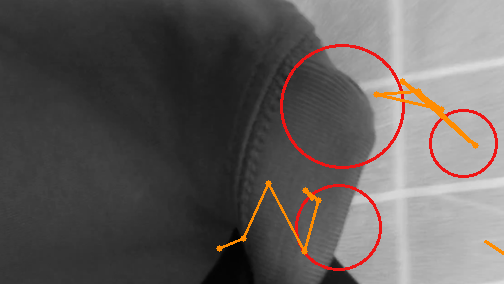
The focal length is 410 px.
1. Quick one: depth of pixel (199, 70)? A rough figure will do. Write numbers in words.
twelve centimetres
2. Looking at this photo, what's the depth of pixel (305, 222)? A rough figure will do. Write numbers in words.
nine centimetres
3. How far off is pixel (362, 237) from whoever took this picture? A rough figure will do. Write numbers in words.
fifteen centimetres
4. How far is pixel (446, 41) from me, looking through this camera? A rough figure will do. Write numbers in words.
thirteen centimetres
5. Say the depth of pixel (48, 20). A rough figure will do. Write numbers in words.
thirteen centimetres
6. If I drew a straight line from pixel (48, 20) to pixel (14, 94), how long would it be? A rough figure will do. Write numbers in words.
three centimetres
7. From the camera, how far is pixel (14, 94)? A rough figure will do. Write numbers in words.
fourteen centimetres
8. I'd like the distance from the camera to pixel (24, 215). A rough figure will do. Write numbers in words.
fourteen centimetres
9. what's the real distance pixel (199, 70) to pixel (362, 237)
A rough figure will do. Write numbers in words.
eight centimetres
